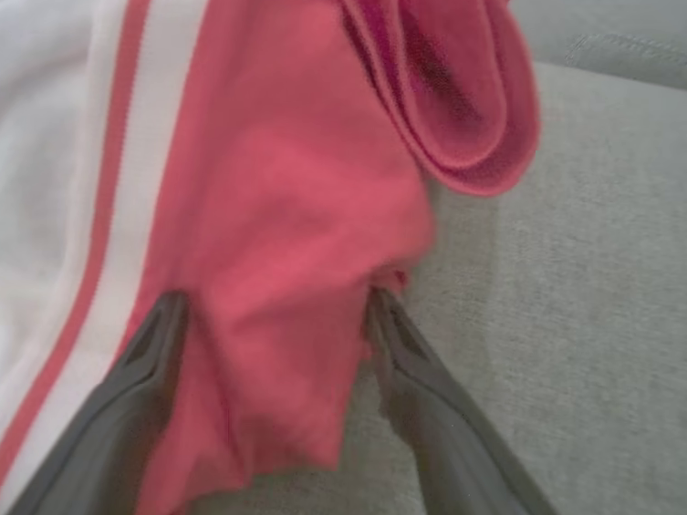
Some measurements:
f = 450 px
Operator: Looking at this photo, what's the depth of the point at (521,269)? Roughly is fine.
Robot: 17 centimetres
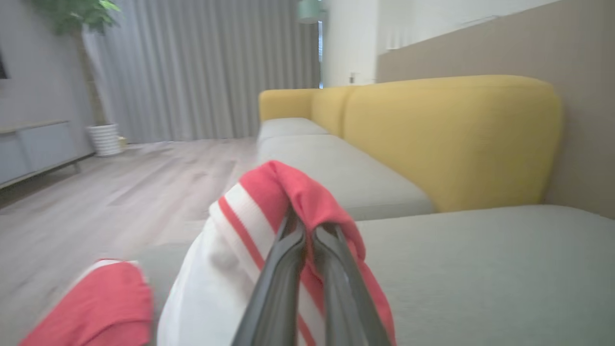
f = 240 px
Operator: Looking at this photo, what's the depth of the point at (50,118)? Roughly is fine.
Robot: 225 centimetres
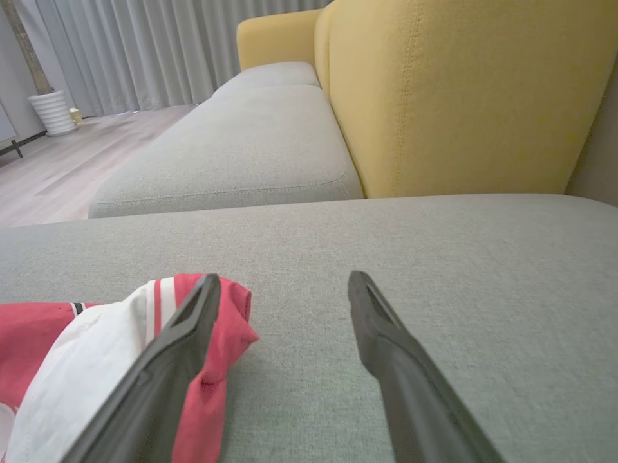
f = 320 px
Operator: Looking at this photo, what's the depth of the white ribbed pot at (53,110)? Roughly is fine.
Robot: 284 centimetres
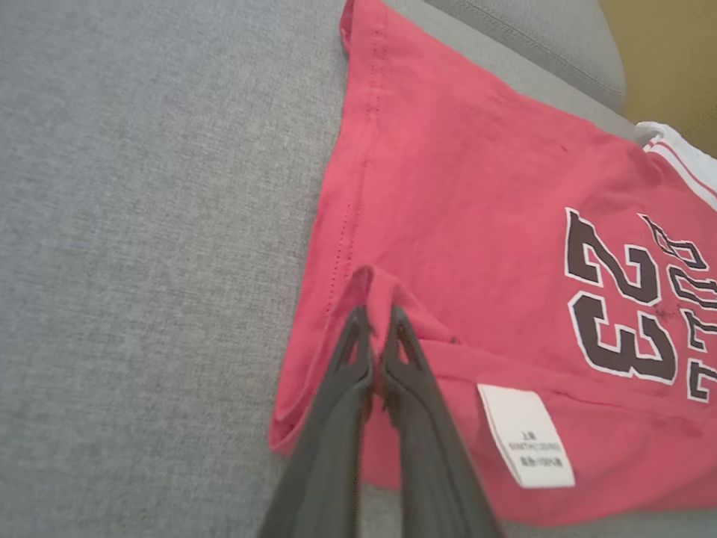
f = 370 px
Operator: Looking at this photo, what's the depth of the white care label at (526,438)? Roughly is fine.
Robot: 11 centimetres
